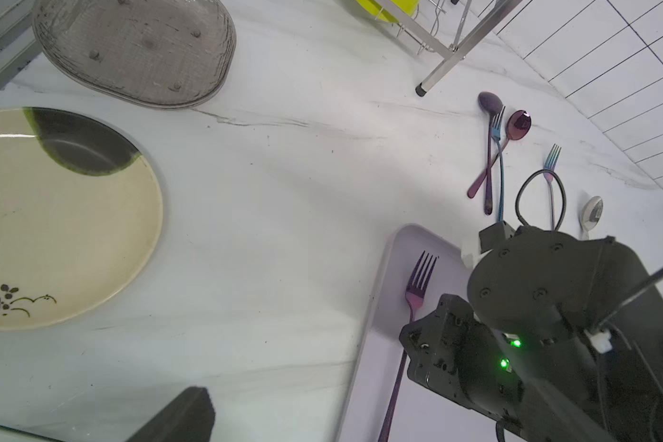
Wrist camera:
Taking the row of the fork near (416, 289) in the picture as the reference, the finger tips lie below it.
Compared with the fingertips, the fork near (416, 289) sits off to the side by 3.1 inches right.
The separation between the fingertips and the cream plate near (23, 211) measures 10.8 inches.
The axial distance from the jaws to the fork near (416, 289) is 8.8 inches.
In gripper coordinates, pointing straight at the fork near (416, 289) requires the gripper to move down.
